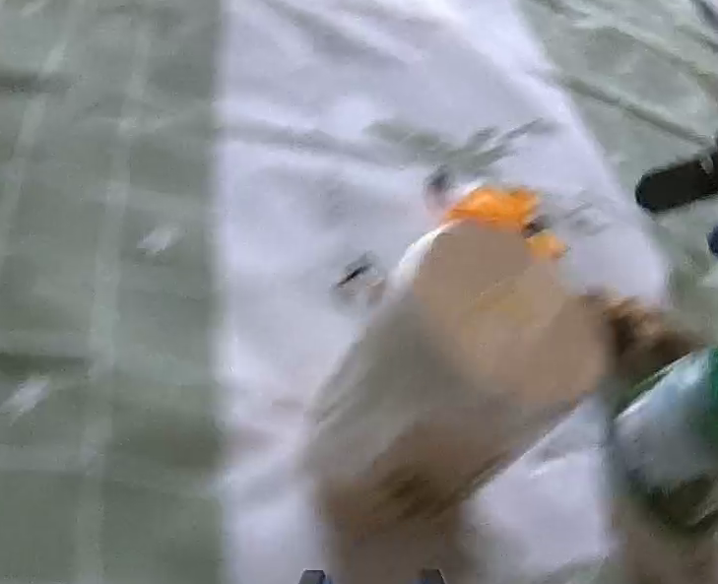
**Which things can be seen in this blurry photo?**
A beige and grey object, a bright orange item, a white sheet, a green surface, and a few dark or green items

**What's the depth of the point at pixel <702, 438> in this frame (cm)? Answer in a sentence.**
From where the picture was taken, the point at pixel <702, 438> is about 29.2 cm away.

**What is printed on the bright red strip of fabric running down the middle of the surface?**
The strip running down the middle is white, not red.

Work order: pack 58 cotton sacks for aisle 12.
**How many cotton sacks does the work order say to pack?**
58 sacks

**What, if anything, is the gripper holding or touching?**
Nothing that can be clearly seen

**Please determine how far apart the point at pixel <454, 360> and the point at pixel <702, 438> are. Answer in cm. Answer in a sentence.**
The real-world distance between the point at pixel <454, 360> and the point at pixel <702, 438> is approximately 15.2 cm.

